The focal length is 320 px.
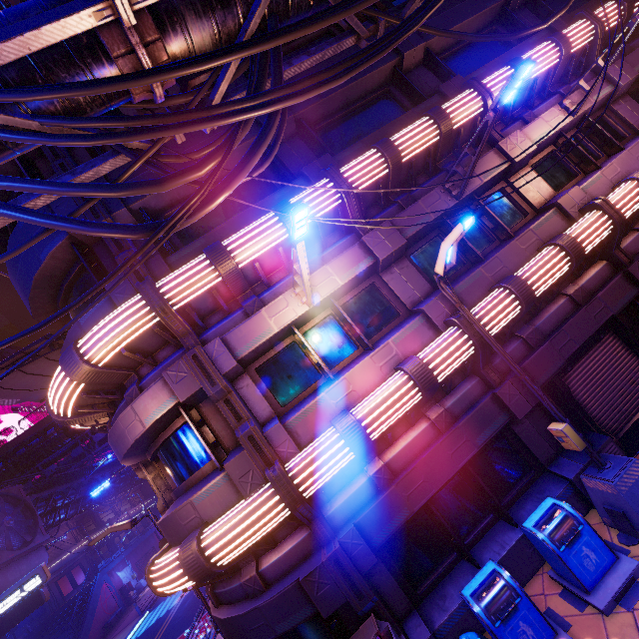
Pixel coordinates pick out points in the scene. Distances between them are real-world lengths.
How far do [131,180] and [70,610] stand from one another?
44330 millimetres

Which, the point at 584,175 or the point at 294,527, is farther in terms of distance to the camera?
the point at 584,175

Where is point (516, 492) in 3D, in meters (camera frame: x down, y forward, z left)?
(3.91, 7.21, -4.45)

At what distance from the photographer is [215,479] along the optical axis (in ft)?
20.8

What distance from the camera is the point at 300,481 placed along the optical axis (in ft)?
19.6

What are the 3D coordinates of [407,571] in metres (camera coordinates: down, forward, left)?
(5.38, 6.82, -1.89)

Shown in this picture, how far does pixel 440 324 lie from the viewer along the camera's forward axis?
7414 mm

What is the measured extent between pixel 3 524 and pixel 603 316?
30.8 meters

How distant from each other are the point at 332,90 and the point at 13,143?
7.78 m

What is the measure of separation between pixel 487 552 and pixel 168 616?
83.2 ft

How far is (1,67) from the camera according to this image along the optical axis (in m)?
4.07

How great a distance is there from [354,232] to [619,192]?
6.99m

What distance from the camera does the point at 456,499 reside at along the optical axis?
7.25m

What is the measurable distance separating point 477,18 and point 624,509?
46.6ft

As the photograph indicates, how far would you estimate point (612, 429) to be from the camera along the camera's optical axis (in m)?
7.78

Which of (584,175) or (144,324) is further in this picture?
(584,175)

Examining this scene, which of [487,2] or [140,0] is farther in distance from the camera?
[487,2]

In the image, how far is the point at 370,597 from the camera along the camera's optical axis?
5.71 m

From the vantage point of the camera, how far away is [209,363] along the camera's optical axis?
6.57 m

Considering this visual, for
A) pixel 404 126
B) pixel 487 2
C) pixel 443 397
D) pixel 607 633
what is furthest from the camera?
pixel 487 2

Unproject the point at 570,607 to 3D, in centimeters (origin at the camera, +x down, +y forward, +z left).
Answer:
(488, 541, -425)

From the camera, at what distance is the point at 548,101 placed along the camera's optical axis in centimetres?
1004

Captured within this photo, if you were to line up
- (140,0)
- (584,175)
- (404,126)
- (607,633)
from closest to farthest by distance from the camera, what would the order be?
(140,0) → (607,633) → (404,126) → (584,175)
